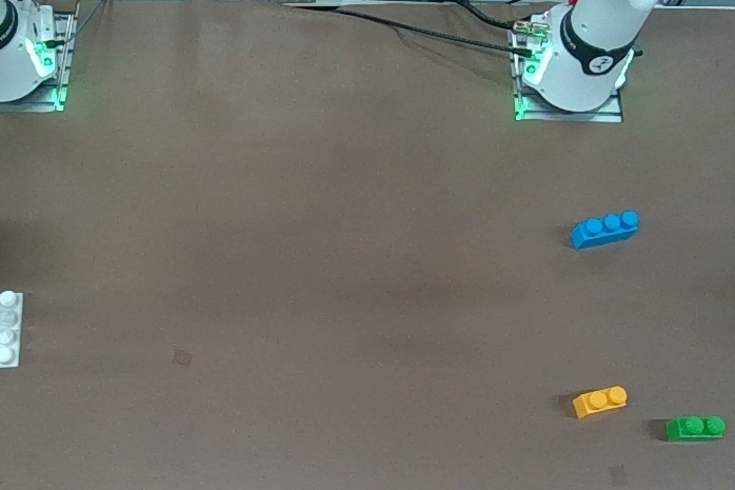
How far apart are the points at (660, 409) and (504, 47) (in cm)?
72.4
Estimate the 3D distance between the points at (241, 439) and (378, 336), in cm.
27.8
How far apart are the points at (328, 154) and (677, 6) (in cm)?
76.9
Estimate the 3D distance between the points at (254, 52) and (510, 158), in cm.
51.5
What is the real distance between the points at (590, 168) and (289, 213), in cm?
54.2
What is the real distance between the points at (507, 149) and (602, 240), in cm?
23.5
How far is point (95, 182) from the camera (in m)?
1.220
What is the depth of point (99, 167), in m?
1.228
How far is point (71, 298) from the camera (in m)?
1.145
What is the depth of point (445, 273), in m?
1.160
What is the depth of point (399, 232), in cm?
118.4
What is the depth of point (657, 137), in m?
1.243
